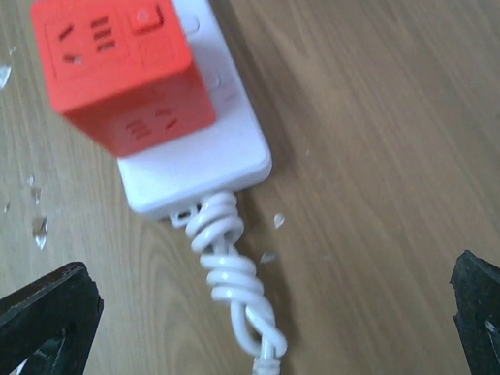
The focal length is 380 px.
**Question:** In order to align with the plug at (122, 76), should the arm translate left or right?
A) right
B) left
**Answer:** B

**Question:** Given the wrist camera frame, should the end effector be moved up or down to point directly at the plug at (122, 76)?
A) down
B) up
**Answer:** B

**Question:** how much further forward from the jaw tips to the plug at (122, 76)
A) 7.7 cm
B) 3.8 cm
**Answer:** A

